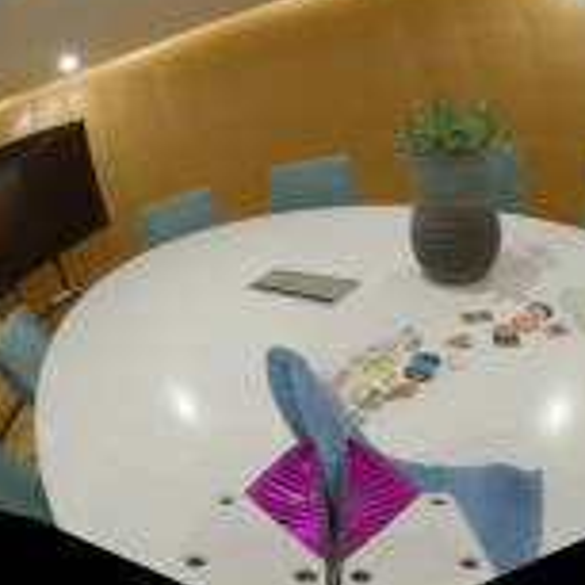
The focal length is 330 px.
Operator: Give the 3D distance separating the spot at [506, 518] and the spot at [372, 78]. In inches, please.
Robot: about 116.7 inches
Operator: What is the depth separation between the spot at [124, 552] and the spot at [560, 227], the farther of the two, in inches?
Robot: about 20.0 inches
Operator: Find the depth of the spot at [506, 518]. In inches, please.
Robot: about 8.2 inches
